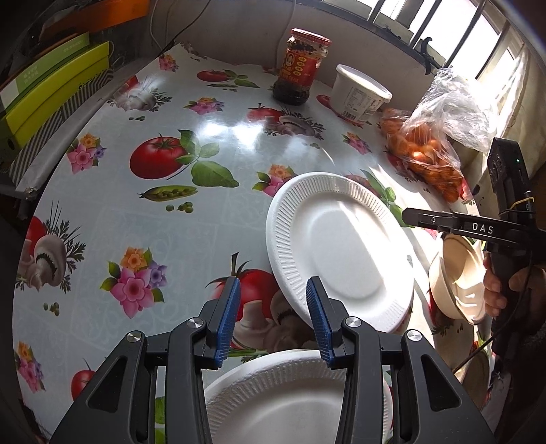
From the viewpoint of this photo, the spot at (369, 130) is 0.357 m away.
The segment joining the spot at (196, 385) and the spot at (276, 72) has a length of 0.542 m.
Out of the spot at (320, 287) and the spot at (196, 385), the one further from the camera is the spot at (320, 287).
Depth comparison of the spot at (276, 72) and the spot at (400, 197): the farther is the spot at (276, 72).
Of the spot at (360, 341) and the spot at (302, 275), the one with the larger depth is the spot at (302, 275).
